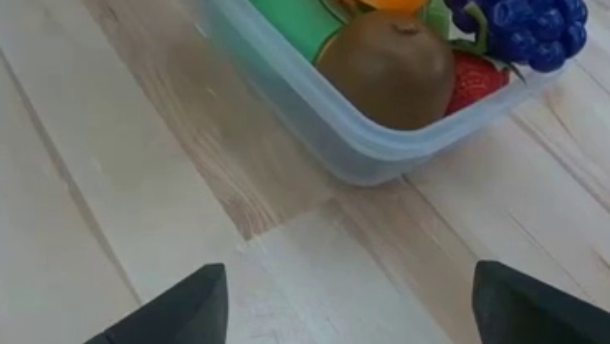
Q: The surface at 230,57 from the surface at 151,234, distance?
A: I'd say 10.4 centimeters.
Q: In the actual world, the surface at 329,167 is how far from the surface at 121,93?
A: roughly 9.7 centimeters
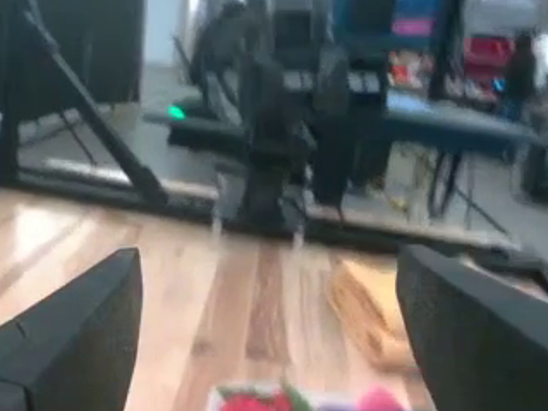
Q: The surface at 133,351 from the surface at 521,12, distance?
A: I'd say 489.2 centimeters.
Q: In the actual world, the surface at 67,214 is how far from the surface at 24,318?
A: roughly 66.6 centimeters
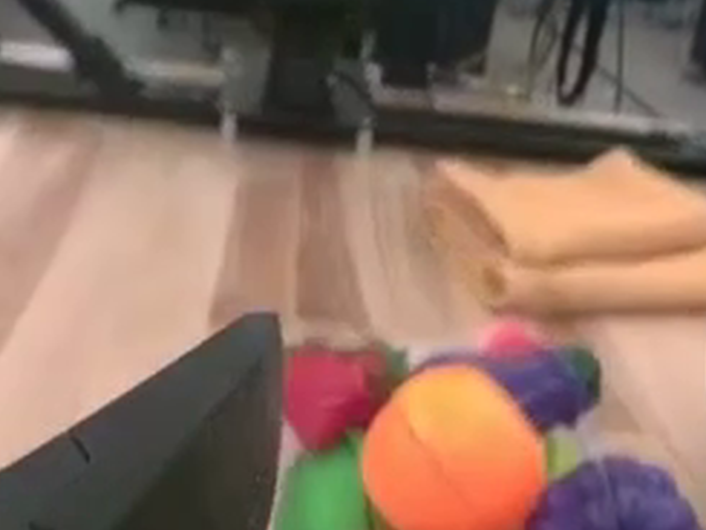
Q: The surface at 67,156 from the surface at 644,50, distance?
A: I'd say 487.5 centimeters.
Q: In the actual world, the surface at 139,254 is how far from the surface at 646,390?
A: roughly 28.7 centimeters
